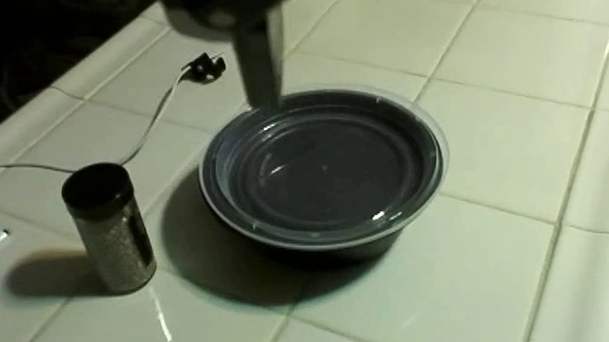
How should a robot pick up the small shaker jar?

Grip it gently around the middle of its body and keep it level so nothing spills.

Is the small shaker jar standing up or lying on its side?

Standing upright

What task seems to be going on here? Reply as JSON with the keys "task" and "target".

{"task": "reaching toward an object with the gripper", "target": "round dark container"}

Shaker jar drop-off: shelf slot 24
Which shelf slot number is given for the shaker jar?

Slot 24

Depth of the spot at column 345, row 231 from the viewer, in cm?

Roughly 43.3cm from the viewpoint.

